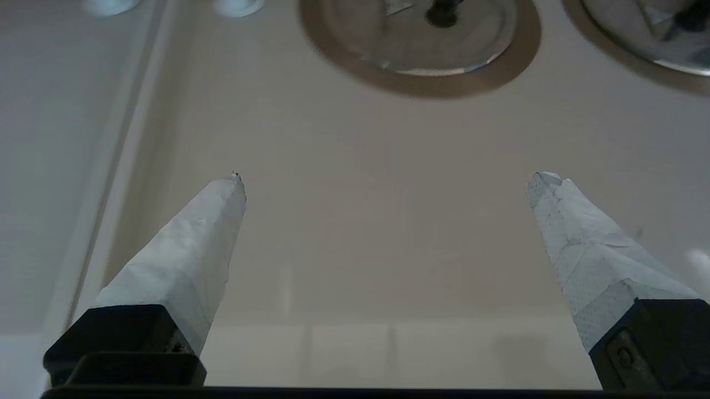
[INFO] measured depth of point (x=247, y=171): 0.345m
[INFO] point (x=452, y=24) depth: 0.439m
[INFO] spatial distance point (x=452, y=24) to point (x=663, y=253): 0.332m
[INFO] point (x=663, y=253) distance to camera: 0.330m
